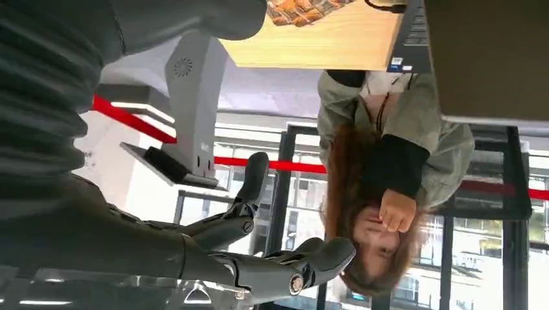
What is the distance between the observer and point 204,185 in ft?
4.002

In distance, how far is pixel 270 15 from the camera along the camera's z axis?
445mm

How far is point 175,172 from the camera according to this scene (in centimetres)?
107.2
